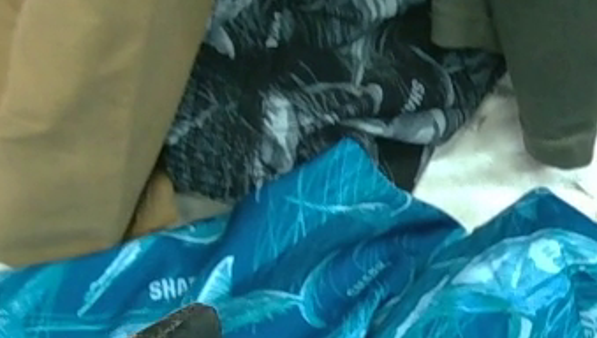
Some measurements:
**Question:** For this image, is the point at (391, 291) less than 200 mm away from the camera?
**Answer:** No

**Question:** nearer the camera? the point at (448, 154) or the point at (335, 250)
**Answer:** point at (335, 250)

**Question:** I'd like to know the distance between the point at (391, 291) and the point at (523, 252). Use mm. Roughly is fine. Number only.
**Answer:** 66

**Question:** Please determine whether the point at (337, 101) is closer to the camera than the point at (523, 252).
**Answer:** No

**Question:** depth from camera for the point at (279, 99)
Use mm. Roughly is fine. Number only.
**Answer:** 334

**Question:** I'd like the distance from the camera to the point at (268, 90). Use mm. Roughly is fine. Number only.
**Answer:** 335

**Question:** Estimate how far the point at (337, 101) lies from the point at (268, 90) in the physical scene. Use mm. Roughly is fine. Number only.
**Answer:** 30

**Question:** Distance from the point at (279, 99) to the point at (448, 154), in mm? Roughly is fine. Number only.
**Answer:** 105

